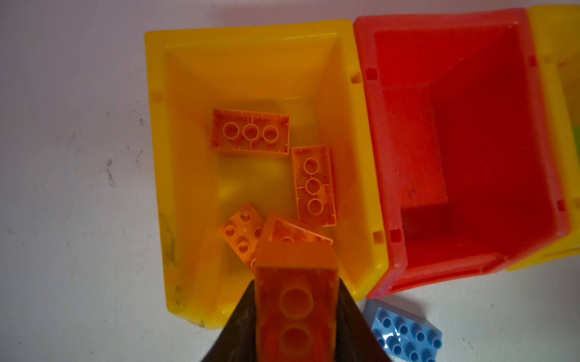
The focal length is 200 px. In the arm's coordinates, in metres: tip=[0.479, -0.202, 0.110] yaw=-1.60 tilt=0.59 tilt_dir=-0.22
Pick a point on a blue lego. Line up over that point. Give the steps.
Blue lego: pixel (407, 337)
Spot straight below the gripper: (291, 292)
Offset right in the picture ≈ 0.109 m
Offset up in the picture ≈ -0.070 m
Picture right, in the arm's axes = (cos(yaw), sin(yaw)) = (cos(-1.60), sin(-1.60)) = (-0.029, -1.000)
Picture up, in the arm's axes = (-sin(yaw), cos(yaw)) = (1.000, -0.029)
Move = offset right * picture right + offset up * picture up = 0.109 * (-0.029, -1.000) + (-0.070) * (1.000, -0.029) = (-0.073, -0.107) m
New position = tip + move = (0.479, -0.202) + (-0.073, -0.107) = (0.406, -0.309) m
Length of the move = sqrt((-0.073)^2 + (-0.107)^2) = 0.130 m
Already lined up (within 0.02 m)? 0.130 >= 0.02, so no
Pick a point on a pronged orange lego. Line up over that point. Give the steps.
Pronged orange lego: pixel (297, 268)
Spot straight below the gripper: (291, 292)
Offset right in the picture ≈ -0.001 m
Offset up in the picture ≈ 0.019 m
Picture right, in the arm's axes = (cos(yaw), sin(yaw)) = (cos(-1.60), sin(-1.60)) = (-0.029, -1.000)
Picture up, in the arm's axes = (-sin(yaw), cos(yaw)) = (1.000, -0.029)
Move = offset right * picture right + offset up * picture up = -0.001 * (-0.029, -1.000) + 0.019 * (1.000, -0.029) = (0.019, 0.000) m
New position = tip + move = (0.479, -0.202) + (0.019, 0.000) = (0.498, -0.202) m
Length of the move = sqrt(0.019^2 + 0.000^2) = 0.019 m
Already lined up (within 0.02 m)? 0.019 < 0.02, so yes
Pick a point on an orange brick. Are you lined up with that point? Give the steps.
Orange brick: pixel (250, 133)
Spot straight below the gripper: (291, 292)
Offset right in the picture ≈ -0.025 m
Offset up in the picture ≈ 0.094 m
Picture right, in the arm's axes = (cos(yaw), sin(yaw)) = (cos(-1.60), sin(-1.60)) = (-0.029, -1.000)
Picture up, in the arm's axes = (-sin(yaw), cos(yaw)) = (1.000, -0.029)
Move = offset right * picture right + offset up * picture up = -0.025 * (-0.029, -1.000) + 0.094 * (1.000, -0.029) = (0.095, 0.022) m
New position = tip + move = (0.479, -0.202) + (0.095, 0.022) = (0.574, -0.180) m
Length of the move = sqrt(0.095^2 + 0.022^2) = 0.098 m
Lined up (within 0.02 m)? 0.098 >= 0.02, so no
